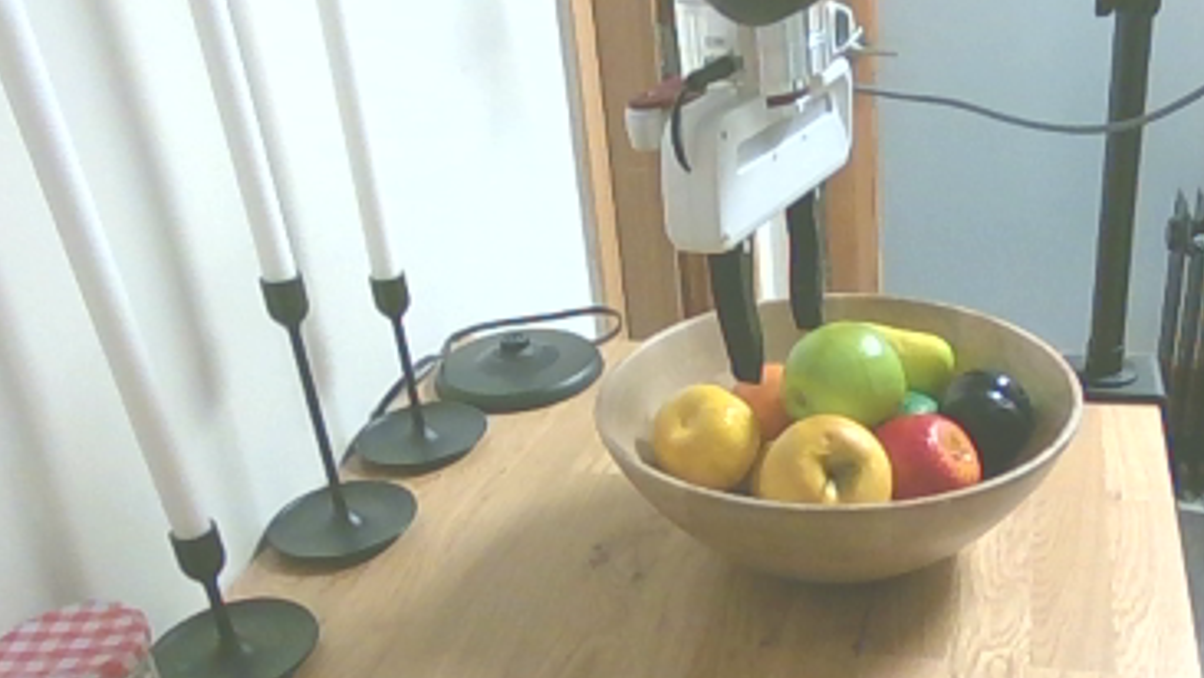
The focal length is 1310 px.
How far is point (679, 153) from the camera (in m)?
0.695
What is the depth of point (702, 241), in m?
0.718
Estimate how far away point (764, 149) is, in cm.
75.2
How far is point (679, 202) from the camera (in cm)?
71.3
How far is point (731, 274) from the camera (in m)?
0.767
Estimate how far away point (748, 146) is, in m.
0.736
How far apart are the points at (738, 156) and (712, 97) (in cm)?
3.5
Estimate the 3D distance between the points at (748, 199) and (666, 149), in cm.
5.8
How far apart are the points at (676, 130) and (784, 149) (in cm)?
10.3
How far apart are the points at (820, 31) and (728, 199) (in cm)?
11.2
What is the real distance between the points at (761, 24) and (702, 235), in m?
0.132
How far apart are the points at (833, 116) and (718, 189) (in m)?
0.161
